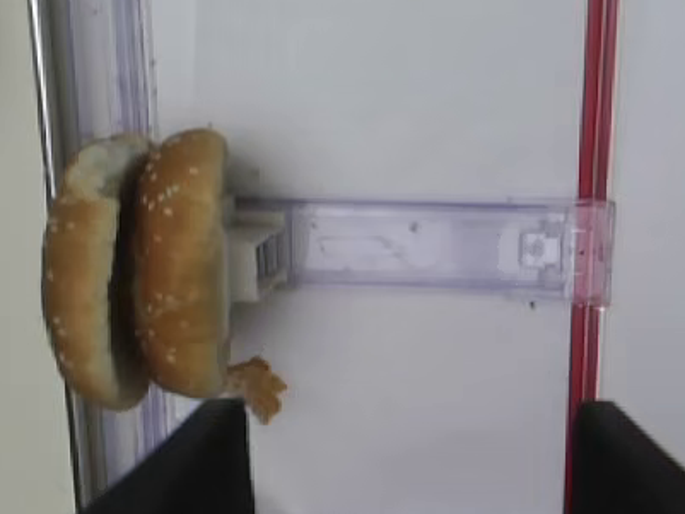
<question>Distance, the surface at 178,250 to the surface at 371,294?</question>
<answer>96 mm.</answer>
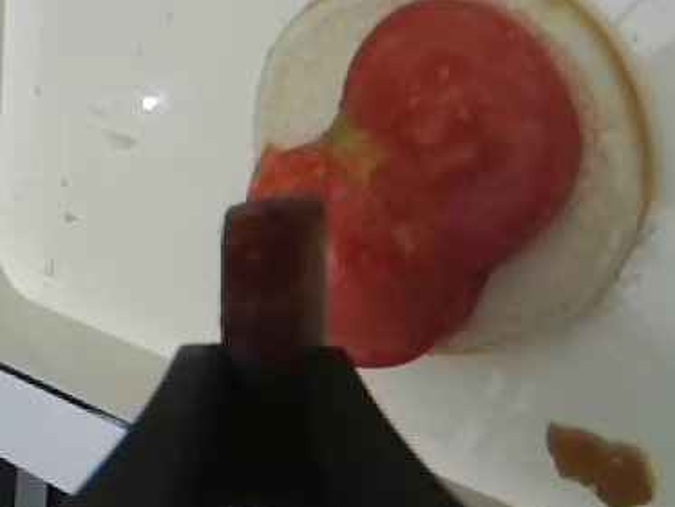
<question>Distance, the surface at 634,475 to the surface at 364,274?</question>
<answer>80 mm.</answer>
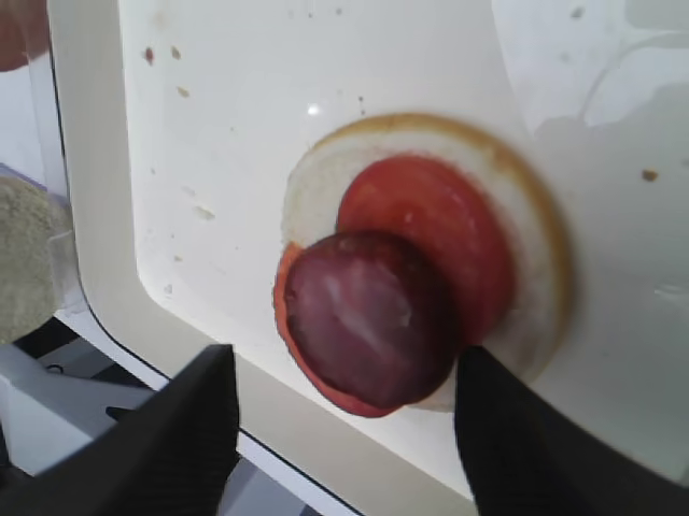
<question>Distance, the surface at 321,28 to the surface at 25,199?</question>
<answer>176 mm.</answer>
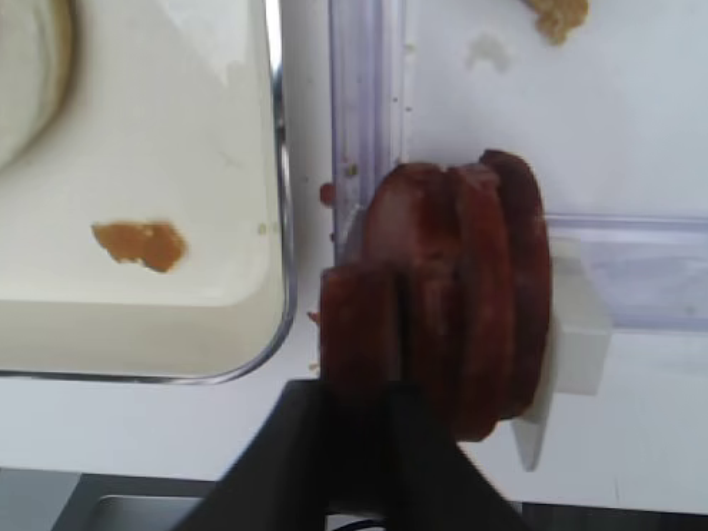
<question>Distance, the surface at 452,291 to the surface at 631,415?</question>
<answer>114 mm.</answer>
